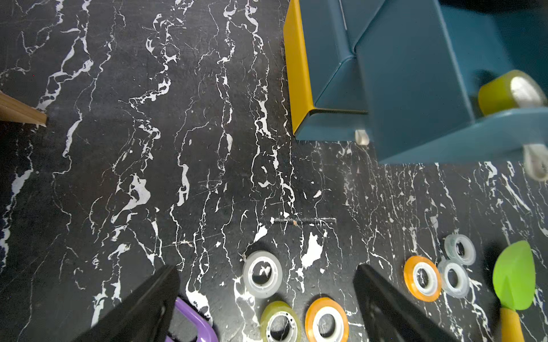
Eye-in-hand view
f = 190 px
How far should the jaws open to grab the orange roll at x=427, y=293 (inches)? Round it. Around 2 inches.
